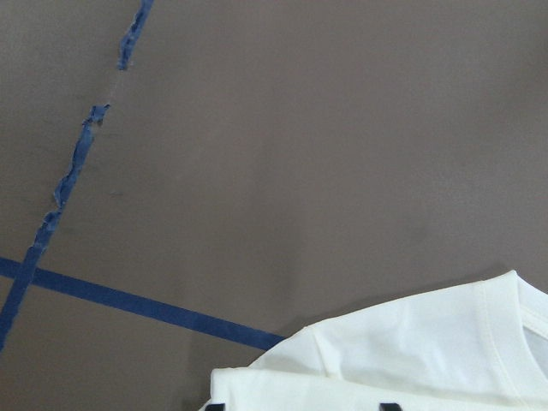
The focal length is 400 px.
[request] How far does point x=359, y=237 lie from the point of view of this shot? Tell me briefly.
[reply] It's about 9.8 inches away.
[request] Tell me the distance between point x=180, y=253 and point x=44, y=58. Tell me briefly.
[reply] It's about 6.5 inches.
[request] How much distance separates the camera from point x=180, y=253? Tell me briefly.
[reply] Estimated at 9.5 inches.
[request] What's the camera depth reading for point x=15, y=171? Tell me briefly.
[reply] Approximately 9.8 inches.
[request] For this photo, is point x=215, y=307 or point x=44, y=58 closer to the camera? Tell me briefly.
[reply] Point x=215, y=307, I think.
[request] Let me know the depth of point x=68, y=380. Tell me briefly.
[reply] The camera is 8.6 inches from point x=68, y=380.
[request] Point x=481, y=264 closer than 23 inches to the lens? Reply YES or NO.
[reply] YES.
